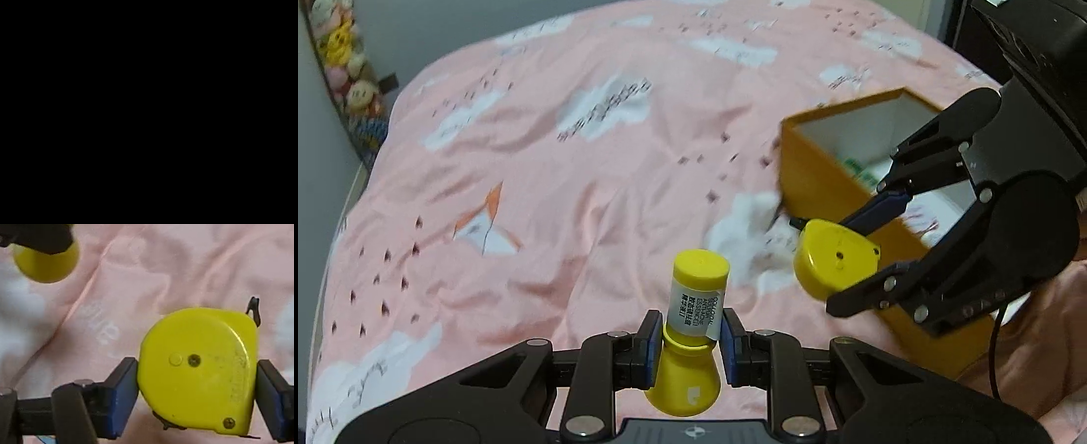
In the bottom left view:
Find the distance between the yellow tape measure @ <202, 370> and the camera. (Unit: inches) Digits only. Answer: 5.0
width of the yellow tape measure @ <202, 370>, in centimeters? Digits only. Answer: 4.2
